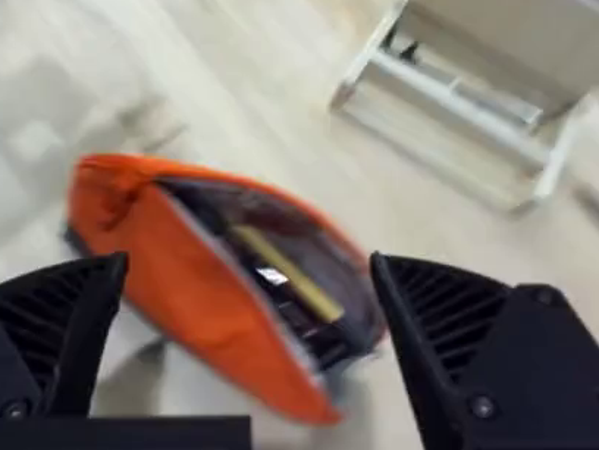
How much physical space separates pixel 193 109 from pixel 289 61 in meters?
0.102

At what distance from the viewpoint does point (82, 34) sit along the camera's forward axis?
1.430ft

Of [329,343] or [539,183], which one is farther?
[539,183]

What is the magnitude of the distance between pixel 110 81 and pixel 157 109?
0.046 meters

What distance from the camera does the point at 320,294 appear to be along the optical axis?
0.365 meters

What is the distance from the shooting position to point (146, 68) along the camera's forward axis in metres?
0.440

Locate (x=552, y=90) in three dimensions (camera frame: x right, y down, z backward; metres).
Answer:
(0.213, -0.114, -0.478)

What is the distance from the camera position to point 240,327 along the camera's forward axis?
0.320 m

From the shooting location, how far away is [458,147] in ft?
1.536

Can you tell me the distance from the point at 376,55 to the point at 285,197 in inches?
7.53

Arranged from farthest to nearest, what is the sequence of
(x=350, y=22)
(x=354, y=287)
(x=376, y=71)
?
1. (x=350, y=22)
2. (x=376, y=71)
3. (x=354, y=287)

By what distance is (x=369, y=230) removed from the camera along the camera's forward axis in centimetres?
43.8

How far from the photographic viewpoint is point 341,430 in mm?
380

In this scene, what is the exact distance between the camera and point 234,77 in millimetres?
457

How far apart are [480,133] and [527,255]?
0.107m

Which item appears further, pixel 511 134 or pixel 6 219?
pixel 511 134

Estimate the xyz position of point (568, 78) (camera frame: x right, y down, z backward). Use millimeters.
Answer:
(220, -121, -465)

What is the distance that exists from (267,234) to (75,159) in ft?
0.539

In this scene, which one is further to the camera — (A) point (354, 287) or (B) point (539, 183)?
(B) point (539, 183)

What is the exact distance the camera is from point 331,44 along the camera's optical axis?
19.44 inches

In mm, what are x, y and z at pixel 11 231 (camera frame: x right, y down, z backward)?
(-209, 5, -371)

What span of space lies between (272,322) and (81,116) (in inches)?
9.33

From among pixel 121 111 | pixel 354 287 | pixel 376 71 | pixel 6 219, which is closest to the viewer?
pixel 354 287
